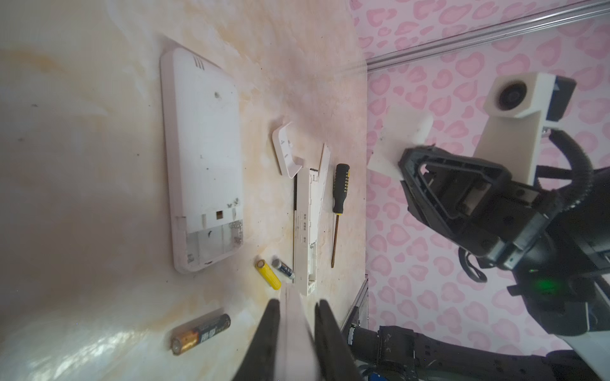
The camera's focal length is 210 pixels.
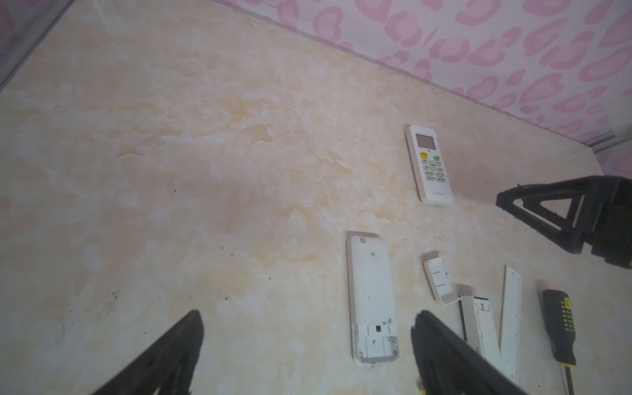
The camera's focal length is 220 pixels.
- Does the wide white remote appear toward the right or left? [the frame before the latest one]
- left
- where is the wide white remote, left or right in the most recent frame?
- right
